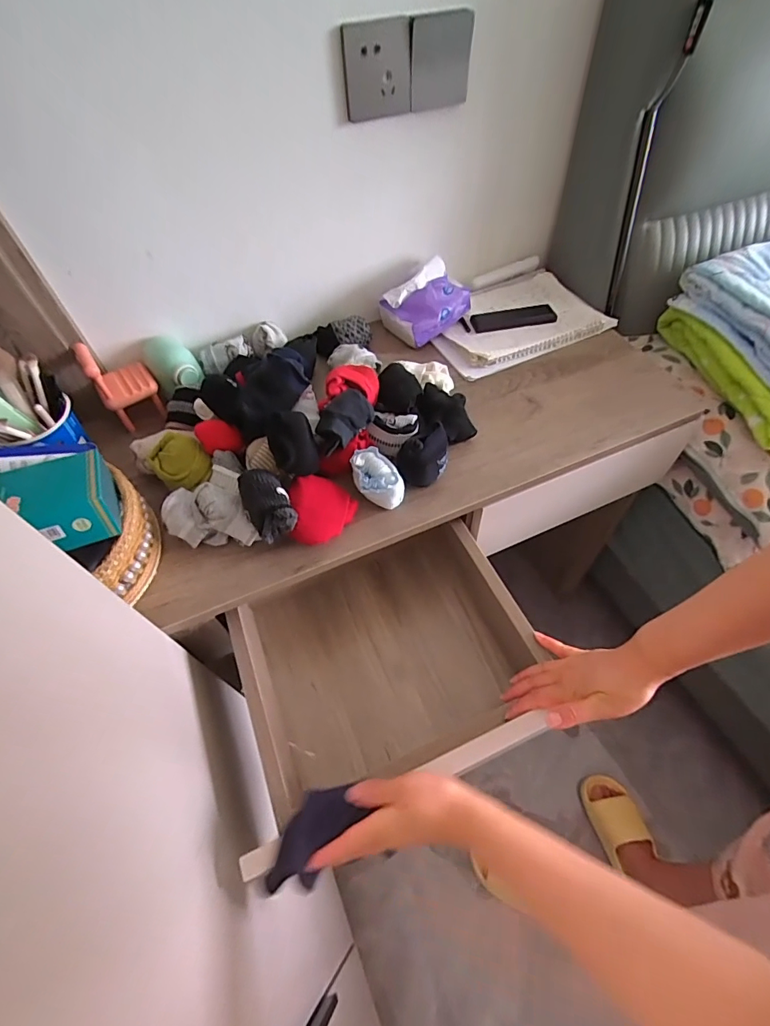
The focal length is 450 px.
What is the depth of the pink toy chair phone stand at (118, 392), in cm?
65.3
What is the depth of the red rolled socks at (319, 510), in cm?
54.7
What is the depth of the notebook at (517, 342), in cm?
76.9
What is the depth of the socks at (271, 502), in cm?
51.1
